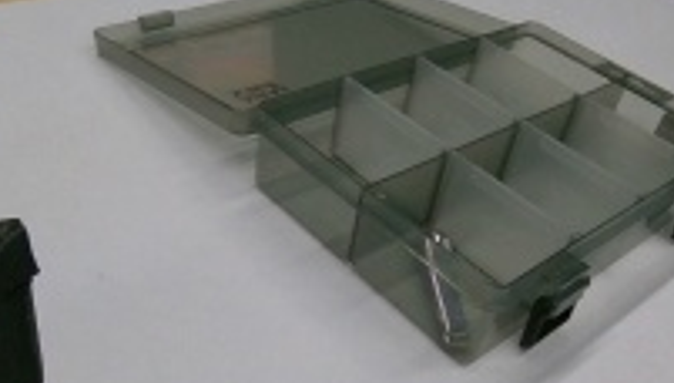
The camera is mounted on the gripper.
depth of the spot at pixel (501,196)
(Unit: cm)
Answer: 27.9 cm.
Tell me if the spot at pixel (276,52) is nearer to the camera than 20 cm.
Answer: No.
need distance the spot at pixel (239,166) to the spot at pixel (149,169)
(Unit: cm)
Answer: 4.0 cm.
Find the distance between the spot at pixel (149,169) and the camera. (Unit: cm)
Answer: 32.0 cm.
So how far away from us is the spot at pixel (410,136) in this picture in cm?
Answer: 30.6 cm.
